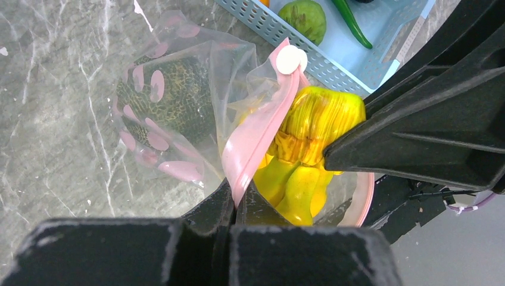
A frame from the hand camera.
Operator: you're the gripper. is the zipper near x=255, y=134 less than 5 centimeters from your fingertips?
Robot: Yes
